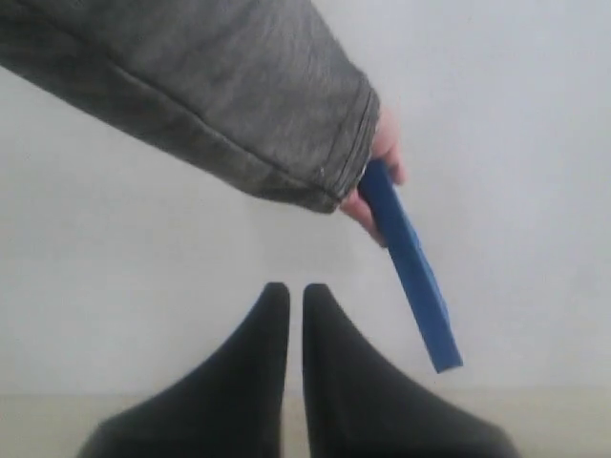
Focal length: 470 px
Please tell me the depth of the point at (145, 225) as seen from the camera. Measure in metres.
approx. 0.628m
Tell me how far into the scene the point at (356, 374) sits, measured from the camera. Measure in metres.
approx. 0.073m
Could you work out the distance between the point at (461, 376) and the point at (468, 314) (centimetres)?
approx. 10.8cm
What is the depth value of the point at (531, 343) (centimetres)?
approx. 71.1cm
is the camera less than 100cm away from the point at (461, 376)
yes
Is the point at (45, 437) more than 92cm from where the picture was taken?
no
